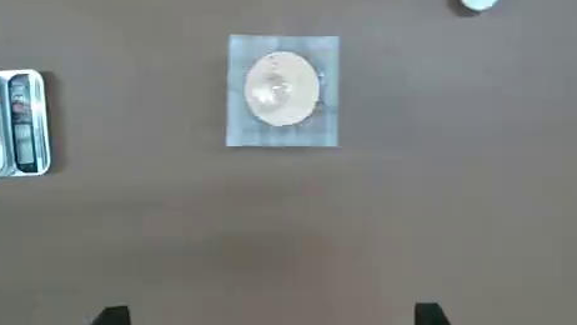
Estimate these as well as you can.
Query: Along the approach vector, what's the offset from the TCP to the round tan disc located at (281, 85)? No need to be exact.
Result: 40 cm.
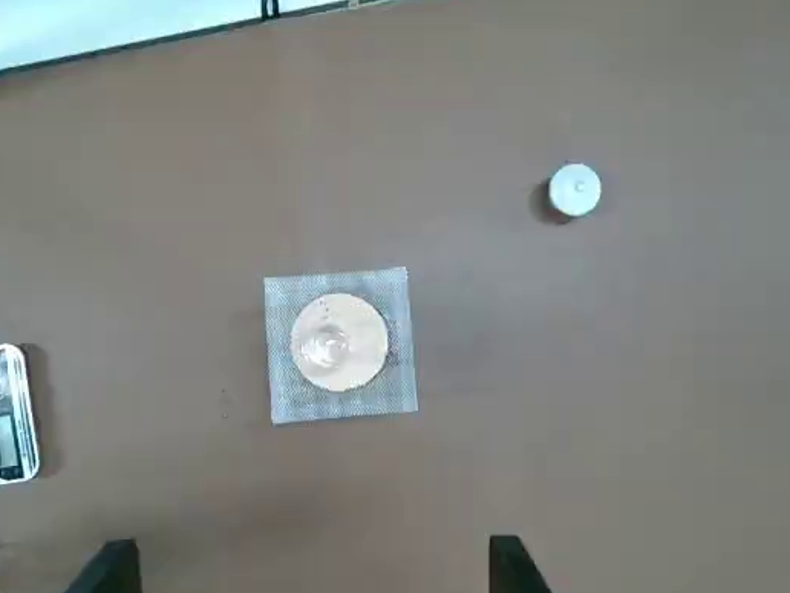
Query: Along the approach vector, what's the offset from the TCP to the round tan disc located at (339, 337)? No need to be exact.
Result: 35 cm.
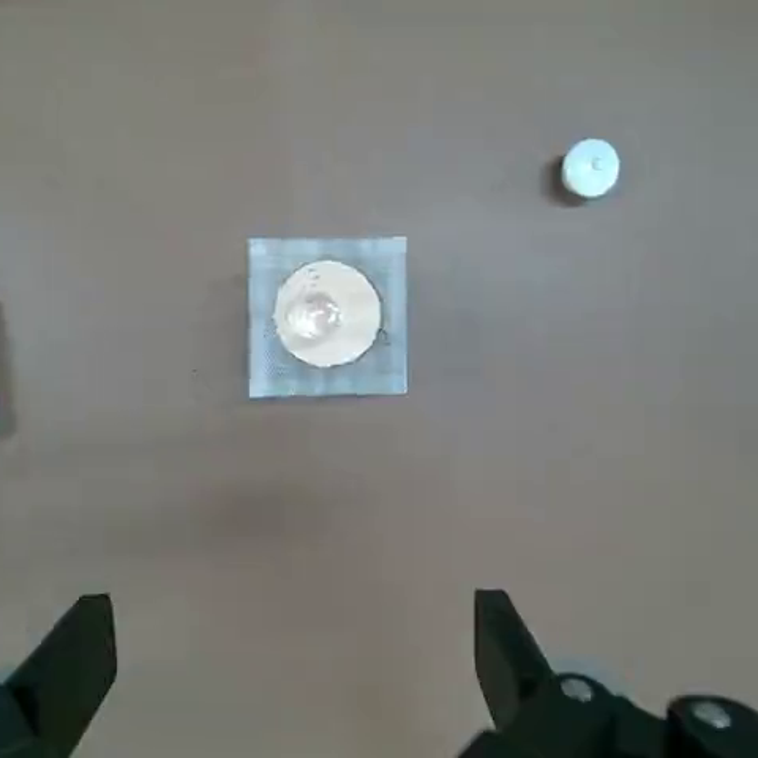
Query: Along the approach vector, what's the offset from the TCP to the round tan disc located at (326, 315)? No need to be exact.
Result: 34 cm.
